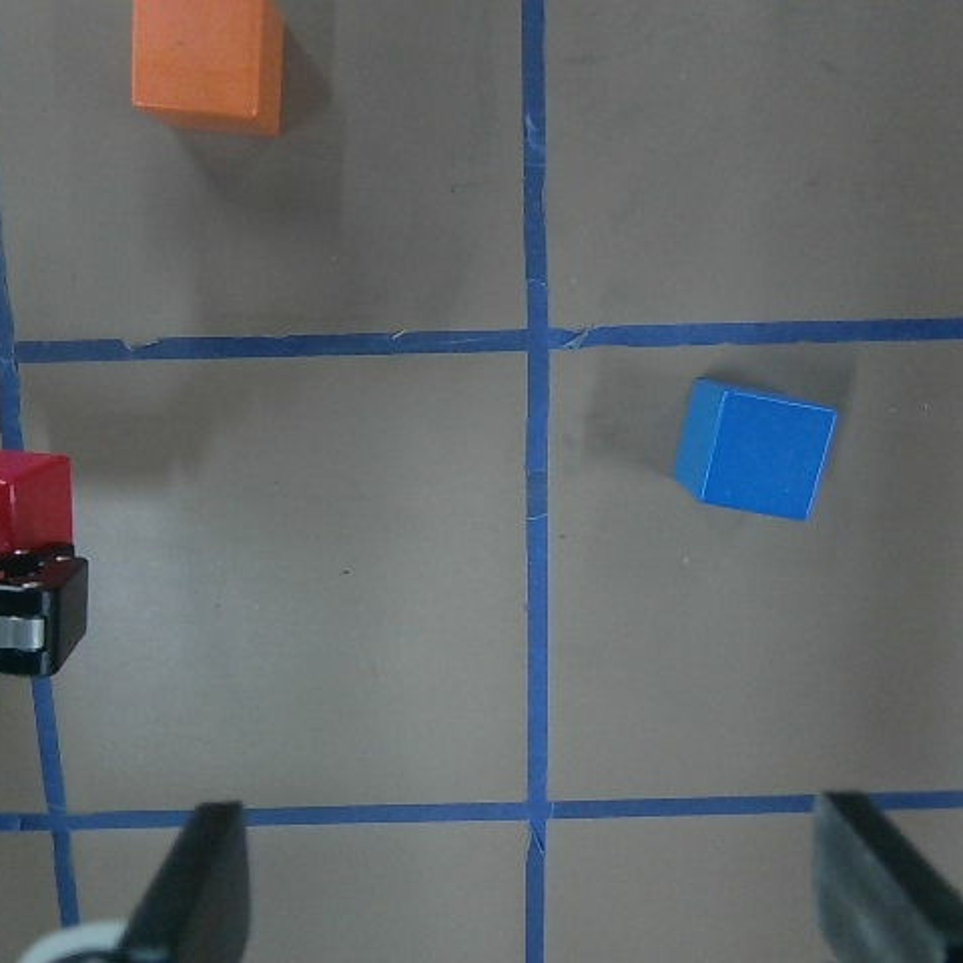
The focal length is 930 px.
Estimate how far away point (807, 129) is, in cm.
41.1
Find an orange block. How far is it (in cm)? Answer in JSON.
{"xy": [207, 55], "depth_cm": 35.8}
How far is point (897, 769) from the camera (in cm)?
47.5
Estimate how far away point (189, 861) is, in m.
0.125
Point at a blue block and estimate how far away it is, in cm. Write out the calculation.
Pixel: (753, 450)
Endpoints: (682, 433), (824, 469)
Size in the image = sqrt((824 - 682)**2 + (469 - 433)**2) = 146 px
Actual size ~ 6.4 cm
Distance from the camera = focal length * actual size / size in the image = 930 * 6.4 / 146 = 40.8 cm
